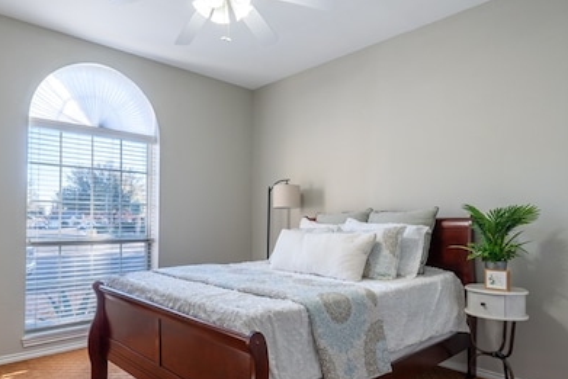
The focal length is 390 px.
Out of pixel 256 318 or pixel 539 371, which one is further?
pixel 539 371

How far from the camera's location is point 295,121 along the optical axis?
448 cm

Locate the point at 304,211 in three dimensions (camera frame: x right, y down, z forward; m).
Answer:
(0.20, 0.25, 4.33)

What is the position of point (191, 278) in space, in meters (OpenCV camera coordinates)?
(-0.62, 0.58, 2.50)

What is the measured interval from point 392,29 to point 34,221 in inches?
137

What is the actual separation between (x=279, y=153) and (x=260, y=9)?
1.80 meters

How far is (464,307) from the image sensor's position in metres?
2.86

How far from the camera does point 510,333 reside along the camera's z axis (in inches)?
112

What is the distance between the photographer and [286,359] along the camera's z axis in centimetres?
161

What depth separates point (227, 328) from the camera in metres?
1.63

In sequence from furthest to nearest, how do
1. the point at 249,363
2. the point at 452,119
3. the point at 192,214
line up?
the point at 192,214, the point at 452,119, the point at 249,363

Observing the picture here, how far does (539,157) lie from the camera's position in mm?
2892

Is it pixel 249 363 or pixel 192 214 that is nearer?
pixel 249 363

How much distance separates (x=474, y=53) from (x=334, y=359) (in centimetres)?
264

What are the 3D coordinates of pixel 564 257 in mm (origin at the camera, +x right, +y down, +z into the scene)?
(1819, 460, 2745)

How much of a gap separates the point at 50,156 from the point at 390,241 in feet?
9.52

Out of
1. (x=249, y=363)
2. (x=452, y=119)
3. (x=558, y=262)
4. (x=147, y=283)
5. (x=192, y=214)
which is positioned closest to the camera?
(x=249, y=363)

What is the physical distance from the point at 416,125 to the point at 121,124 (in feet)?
8.98

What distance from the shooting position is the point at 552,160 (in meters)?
2.84

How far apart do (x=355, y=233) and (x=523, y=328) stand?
4.39ft

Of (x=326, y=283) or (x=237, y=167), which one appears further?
(x=237, y=167)

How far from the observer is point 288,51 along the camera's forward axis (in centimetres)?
390

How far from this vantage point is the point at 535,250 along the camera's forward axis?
2856 millimetres
